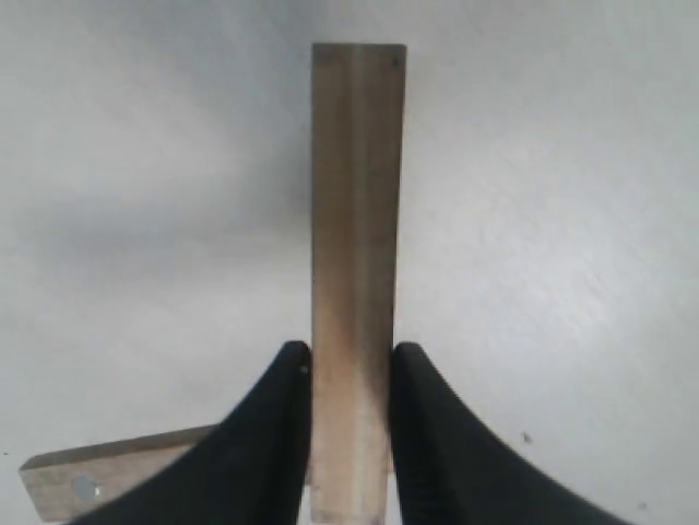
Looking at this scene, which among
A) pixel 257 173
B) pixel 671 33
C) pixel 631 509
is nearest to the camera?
pixel 671 33

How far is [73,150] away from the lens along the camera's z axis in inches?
6.74

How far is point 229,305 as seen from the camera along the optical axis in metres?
0.192

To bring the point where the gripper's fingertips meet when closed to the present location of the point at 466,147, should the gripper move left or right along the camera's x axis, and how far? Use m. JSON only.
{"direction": "right", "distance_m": 0.032}

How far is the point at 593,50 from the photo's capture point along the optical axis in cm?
13.8

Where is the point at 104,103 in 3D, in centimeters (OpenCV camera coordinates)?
(-7.3, -4.0, 16.2)

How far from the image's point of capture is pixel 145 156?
6.63 inches

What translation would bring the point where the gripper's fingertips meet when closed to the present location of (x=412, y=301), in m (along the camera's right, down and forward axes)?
(0.020, -0.011, 0.062)

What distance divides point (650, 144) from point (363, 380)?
0.345 feet

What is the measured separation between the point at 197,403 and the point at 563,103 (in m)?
0.173

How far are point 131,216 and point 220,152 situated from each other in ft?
0.134

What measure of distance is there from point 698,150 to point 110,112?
16.7 centimetres

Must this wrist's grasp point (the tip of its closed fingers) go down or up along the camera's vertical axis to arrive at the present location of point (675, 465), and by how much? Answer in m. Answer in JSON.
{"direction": "down", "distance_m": 0.052}

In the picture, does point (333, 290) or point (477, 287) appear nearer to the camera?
point (333, 290)

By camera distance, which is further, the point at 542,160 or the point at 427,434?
the point at 542,160

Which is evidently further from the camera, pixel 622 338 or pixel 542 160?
pixel 622 338

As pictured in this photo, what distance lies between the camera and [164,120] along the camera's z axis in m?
0.162

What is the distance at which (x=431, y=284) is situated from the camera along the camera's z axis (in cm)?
17.7

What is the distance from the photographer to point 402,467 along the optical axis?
0.233 feet

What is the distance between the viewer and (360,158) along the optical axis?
91 millimetres

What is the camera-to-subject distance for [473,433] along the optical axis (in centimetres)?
7.8

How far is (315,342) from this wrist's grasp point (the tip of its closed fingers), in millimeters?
22

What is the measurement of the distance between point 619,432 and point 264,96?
171mm

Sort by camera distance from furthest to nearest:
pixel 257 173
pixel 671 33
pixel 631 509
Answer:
pixel 631 509, pixel 257 173, pixel 671 33

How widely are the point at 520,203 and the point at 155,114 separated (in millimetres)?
112

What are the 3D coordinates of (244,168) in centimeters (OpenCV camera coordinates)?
(-3.2, -2.1, 16.6)

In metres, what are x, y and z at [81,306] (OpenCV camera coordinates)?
(-0.099, 0.025, 0.201)
